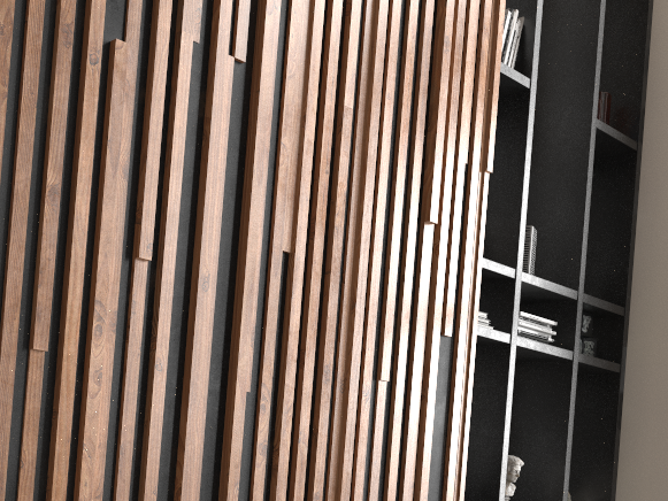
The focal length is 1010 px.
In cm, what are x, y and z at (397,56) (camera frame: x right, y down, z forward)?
(21, -65, 375)

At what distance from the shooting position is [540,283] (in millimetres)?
4588

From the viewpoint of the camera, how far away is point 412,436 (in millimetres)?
3591

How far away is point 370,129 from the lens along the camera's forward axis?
11.7 ft

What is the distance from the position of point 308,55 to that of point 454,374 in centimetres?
126

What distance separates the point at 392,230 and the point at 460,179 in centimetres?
45

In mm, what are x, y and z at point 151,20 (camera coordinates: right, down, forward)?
(-512, -626, 2970)

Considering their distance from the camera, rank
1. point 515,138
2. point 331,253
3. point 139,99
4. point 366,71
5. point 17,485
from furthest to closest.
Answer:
point 515,138, point 366,71, point 331,253, point 139,99, point 17,485

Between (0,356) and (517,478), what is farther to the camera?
(517,478)

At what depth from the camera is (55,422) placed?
8.37 ft

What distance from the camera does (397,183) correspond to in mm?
3657

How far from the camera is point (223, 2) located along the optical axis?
3.13m

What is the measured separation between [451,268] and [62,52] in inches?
66.9

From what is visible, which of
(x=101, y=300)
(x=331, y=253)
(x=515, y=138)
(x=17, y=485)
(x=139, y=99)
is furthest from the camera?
(x=515, y=138)

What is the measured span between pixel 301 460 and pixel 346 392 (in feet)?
1.01

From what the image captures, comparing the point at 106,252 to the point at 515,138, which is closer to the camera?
the point at 106,252

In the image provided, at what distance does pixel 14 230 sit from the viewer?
2548 mm

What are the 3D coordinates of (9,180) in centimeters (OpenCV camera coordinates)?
(-82, -17, 258)

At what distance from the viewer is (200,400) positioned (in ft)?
9.57

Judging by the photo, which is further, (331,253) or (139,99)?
(331,253)

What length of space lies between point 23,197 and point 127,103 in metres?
0.44

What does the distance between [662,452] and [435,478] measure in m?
1.65

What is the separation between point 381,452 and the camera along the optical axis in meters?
3.48
